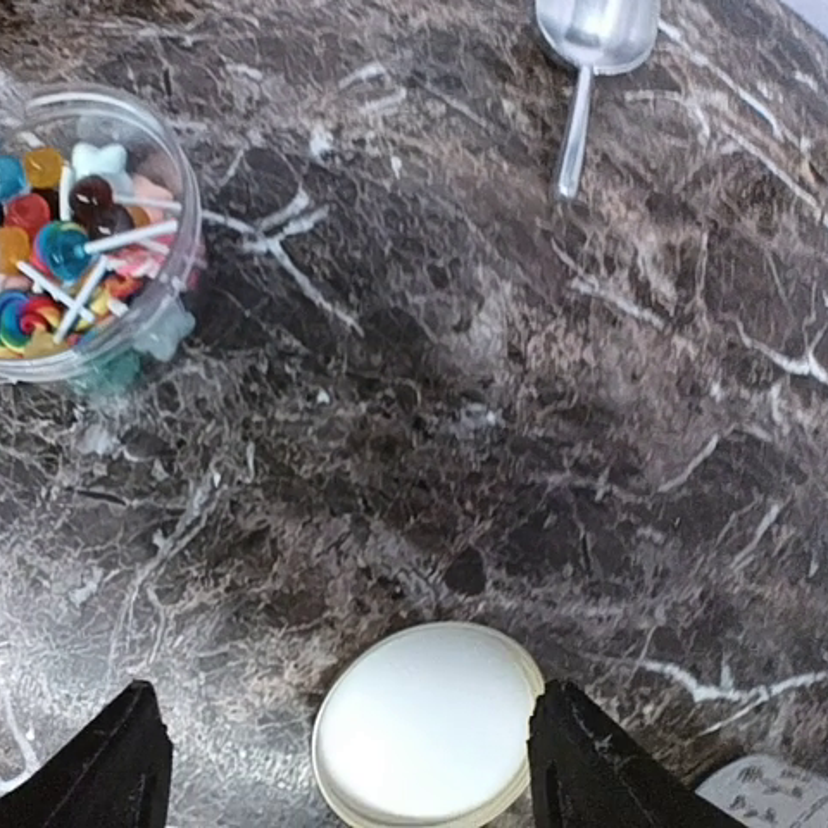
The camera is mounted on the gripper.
Trading the positions of the lid at <423, 723> and the metal scoop at <602, 35>, which of them, the lid at <423, 723> or the metal scoop at <602, 35>, moves to the left?

the metal scoop

Would a line sliding down from the top of the photo reach the lid at <423, 723> before the metal scoop at <602, 35>?

no

